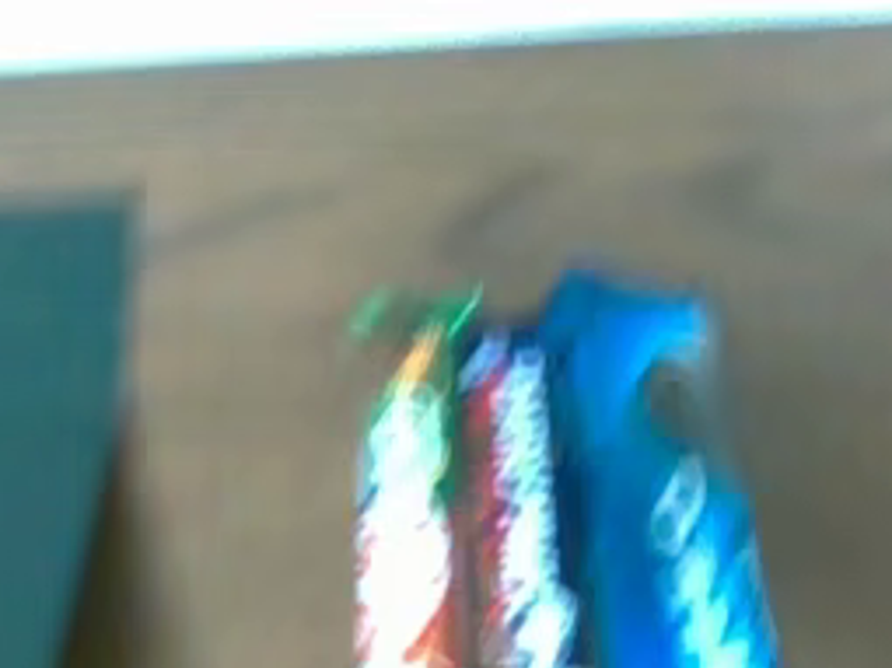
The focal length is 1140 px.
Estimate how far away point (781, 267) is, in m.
0.386
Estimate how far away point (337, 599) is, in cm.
33.7
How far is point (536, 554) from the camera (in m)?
0.321
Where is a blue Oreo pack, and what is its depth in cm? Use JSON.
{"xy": [673, 571], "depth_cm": 29.8}
